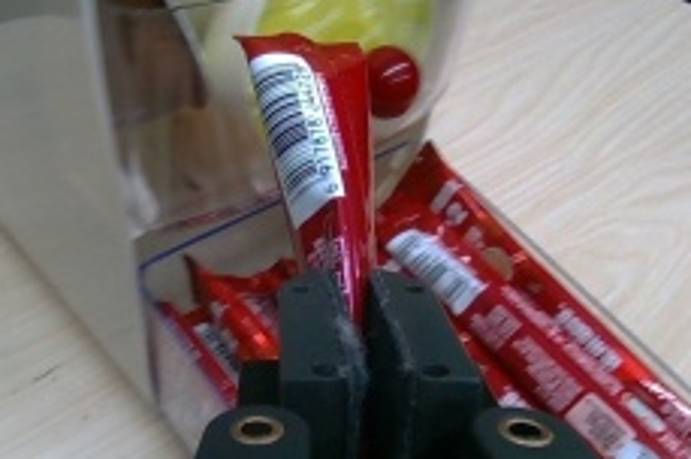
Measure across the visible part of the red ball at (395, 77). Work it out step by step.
Physical size: about 1.6 cm
Edge pixels: (393, 45), (398, 115)
Size in pixels = sqrt((398 - 393)^2 + (115 - 45)^2) = 70 px
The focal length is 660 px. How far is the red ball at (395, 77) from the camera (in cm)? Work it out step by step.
Distance from the camera = focal length * physical size / size in pixels = 660 * 1.6 / 70 = 15.1 cm
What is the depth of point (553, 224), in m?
0.340
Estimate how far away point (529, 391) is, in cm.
20.0
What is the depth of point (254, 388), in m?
0.091
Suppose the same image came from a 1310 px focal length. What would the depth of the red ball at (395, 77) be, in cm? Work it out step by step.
Distance from the camera = focal length * physical size / size in pixels = 1310 * 1.6 / 70 = 29.9 cm
